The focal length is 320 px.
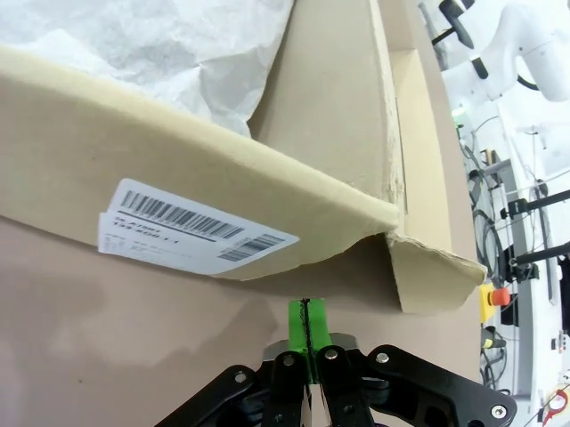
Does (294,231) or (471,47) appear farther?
(471,47)

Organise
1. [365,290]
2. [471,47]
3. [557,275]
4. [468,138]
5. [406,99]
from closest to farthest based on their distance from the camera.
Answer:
[365,290], [406,99], [468,138], [557,275], [471,47]

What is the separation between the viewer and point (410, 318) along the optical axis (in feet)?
0.888

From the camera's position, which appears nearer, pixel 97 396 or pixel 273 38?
pixel 97 396

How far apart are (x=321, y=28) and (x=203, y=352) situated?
0.613 ft

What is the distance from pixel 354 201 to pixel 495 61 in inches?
28.92

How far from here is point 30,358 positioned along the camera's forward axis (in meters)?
0.105

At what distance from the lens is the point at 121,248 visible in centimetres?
11.6

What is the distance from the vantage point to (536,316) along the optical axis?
70.8cm

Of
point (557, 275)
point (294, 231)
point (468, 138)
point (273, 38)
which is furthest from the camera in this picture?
point (557, 275)

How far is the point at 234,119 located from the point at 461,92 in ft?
2.290

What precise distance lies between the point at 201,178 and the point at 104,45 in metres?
0.071

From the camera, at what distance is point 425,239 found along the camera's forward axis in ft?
0.920

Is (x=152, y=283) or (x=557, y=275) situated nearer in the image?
(x=152, y=283)

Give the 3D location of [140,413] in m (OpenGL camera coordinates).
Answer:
(-0.073, -0.097, -0.129)

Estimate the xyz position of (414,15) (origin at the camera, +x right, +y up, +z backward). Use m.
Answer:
(0.275, 0.439, -0.564)

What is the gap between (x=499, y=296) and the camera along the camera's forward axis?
22.08 inches

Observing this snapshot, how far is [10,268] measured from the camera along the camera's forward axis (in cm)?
11.1

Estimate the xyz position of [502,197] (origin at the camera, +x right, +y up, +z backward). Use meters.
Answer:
(0.725, 0.074, -0.920)

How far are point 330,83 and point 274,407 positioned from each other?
0.406 feet

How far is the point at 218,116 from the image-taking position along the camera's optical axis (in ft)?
0.424

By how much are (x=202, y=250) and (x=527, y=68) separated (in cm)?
78.7

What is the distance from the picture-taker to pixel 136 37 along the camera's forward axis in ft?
0.307
